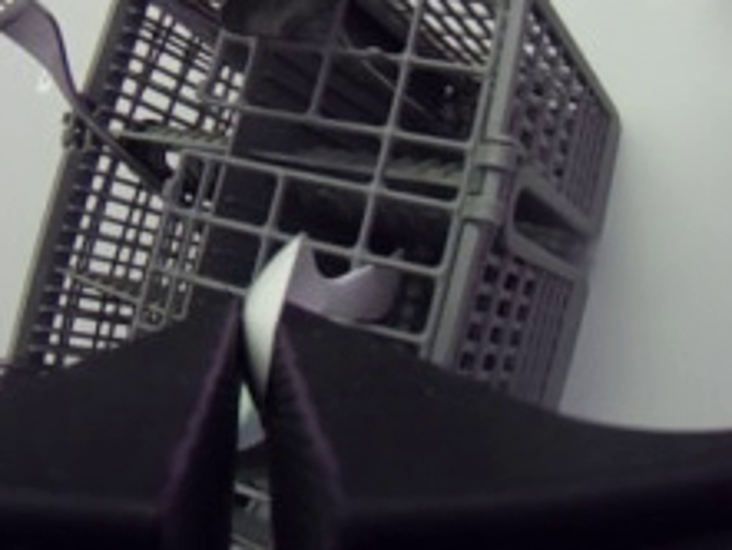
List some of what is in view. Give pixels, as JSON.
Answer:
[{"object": "grey basket", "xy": [531, 127]}, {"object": "thin metal handle", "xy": [276, 289]}]

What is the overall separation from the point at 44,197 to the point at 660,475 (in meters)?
0.447

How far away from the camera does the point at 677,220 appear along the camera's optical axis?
249mm

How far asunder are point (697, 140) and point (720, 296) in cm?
5.5

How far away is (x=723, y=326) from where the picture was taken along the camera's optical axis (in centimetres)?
23.6

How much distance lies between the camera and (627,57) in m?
0.264

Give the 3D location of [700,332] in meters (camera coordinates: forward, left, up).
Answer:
(0.240, -0.114, -0.024)

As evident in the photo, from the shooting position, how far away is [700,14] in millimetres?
250

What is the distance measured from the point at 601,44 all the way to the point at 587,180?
72mm

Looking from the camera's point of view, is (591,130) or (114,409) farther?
(591,130)

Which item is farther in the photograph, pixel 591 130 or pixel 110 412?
pixel 591 130

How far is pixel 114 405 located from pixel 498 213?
0.110 metres

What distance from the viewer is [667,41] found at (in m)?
0.256

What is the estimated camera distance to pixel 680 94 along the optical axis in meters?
0.252

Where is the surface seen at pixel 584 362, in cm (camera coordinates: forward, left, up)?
(26.0, -7.8, -3.3)

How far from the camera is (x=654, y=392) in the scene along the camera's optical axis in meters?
0.246

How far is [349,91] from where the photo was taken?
0.196 m
